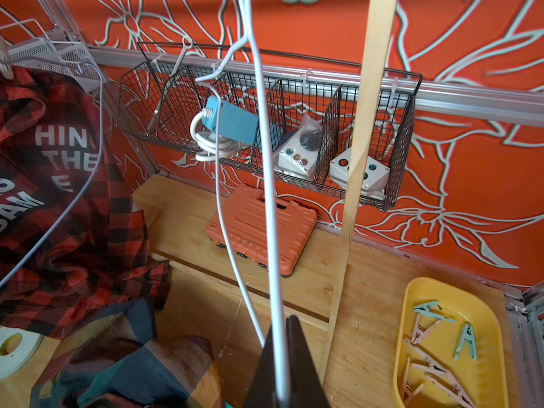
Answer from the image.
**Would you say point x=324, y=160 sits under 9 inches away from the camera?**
no

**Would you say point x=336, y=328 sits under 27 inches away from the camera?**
yes

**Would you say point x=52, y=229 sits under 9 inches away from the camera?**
no

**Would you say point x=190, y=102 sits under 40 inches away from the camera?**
yes

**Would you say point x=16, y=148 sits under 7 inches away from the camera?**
no

